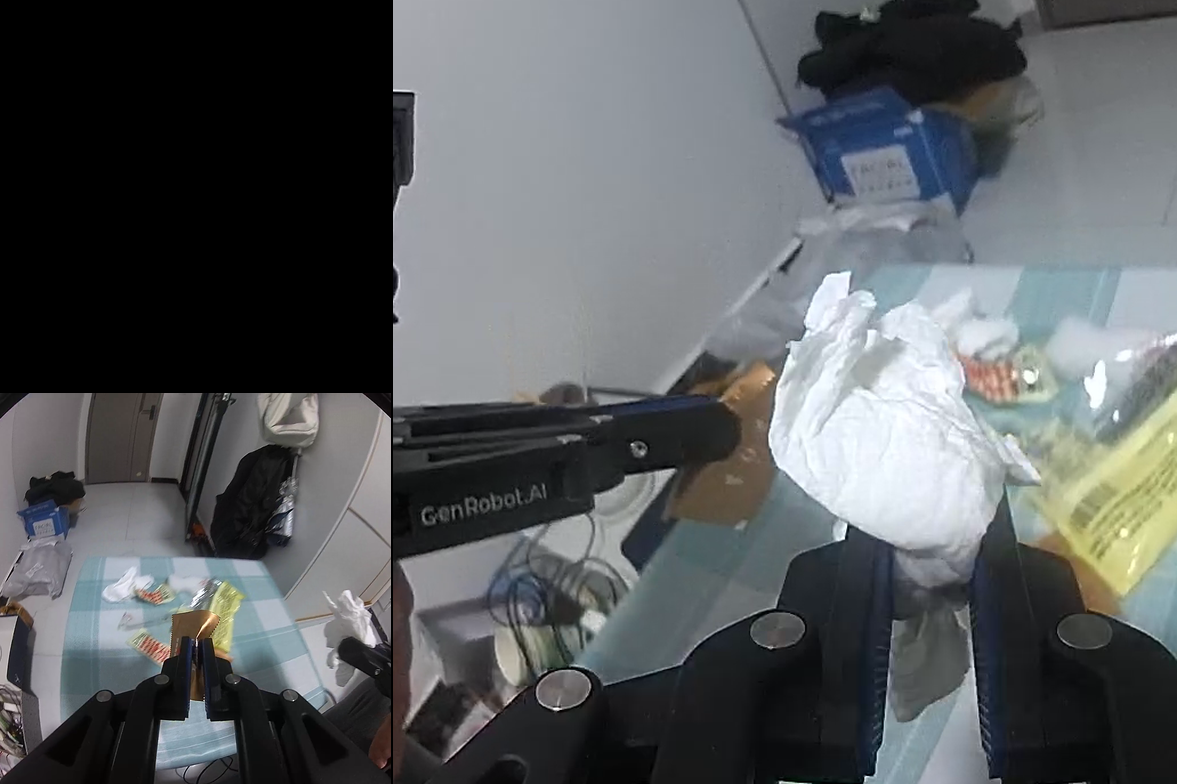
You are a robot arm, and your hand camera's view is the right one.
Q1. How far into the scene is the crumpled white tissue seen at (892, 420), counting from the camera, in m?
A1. 0.114

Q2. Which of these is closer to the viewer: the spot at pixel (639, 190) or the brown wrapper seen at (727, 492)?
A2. brown wrapper seen at (727, 492)

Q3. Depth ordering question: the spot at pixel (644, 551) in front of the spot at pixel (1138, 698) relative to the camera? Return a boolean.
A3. False

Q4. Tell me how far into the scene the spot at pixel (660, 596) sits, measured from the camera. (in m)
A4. 0.383

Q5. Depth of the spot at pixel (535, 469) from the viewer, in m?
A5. 0.147

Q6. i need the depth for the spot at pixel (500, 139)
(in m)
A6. 0.947

